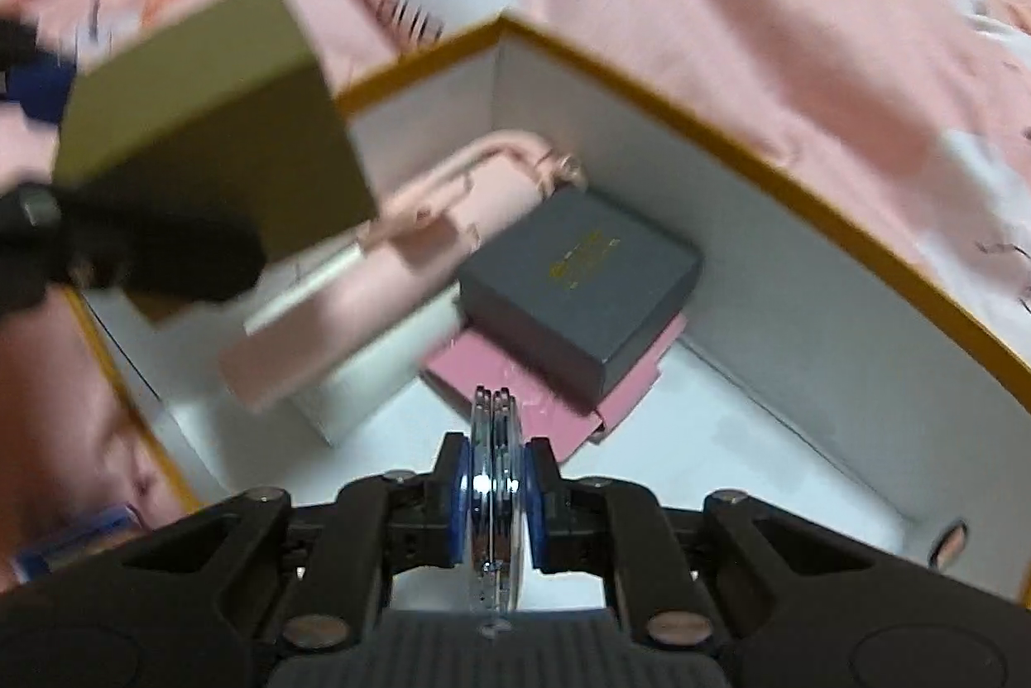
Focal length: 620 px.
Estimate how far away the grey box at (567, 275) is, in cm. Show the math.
True span ≈ 7.8 cm
Opposite edges: (508, 229), (654, 342)
Span in pixels = √((654 − 508)² + (342 − 229)²) = 185 px
Distance = focal length × true span ÷ span in pixels = 620 × 7.8 ÷ 185 = 26.1 cm
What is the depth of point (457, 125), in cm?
28.3
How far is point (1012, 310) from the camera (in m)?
0.261
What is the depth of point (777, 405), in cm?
26.7
